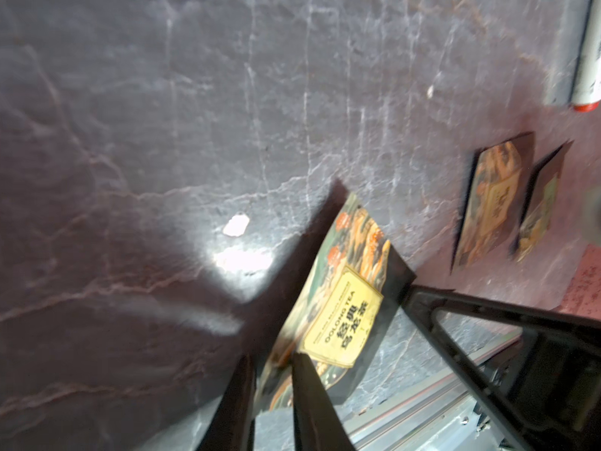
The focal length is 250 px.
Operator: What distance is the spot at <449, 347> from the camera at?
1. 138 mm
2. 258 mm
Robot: 1.
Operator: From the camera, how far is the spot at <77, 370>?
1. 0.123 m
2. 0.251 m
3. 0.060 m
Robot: 3.
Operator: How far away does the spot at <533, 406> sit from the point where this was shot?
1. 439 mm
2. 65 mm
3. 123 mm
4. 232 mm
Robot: 3.
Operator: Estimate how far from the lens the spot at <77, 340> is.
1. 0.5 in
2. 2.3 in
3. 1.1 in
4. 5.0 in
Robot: 2.
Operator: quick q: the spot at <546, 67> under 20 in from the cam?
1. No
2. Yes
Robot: 2.
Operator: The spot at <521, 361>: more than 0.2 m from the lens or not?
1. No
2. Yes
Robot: 1.
